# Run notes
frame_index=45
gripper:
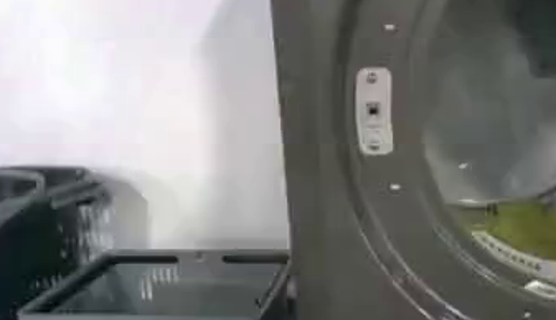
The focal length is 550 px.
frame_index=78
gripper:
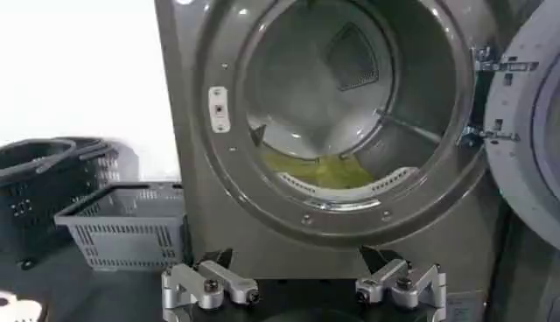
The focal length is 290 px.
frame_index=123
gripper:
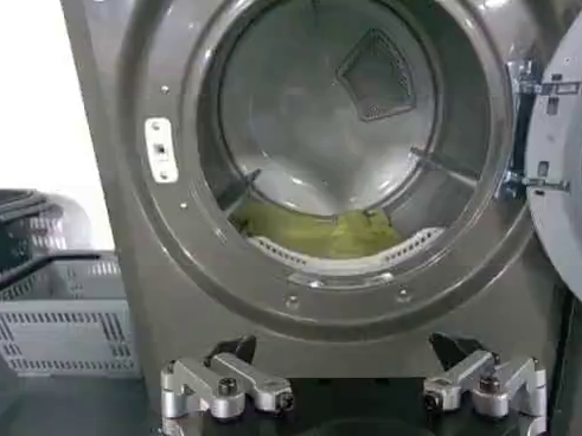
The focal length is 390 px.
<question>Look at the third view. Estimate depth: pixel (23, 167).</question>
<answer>5.6 centimeters</answer>
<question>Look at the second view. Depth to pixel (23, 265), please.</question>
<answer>4.1 centimeters</answer>
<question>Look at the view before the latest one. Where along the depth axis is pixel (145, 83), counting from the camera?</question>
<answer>5.1 centimeters</answer>
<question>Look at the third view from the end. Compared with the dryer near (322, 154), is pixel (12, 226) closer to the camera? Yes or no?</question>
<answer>no</answer>
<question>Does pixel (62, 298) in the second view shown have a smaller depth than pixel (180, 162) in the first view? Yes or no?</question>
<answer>yes</answer>
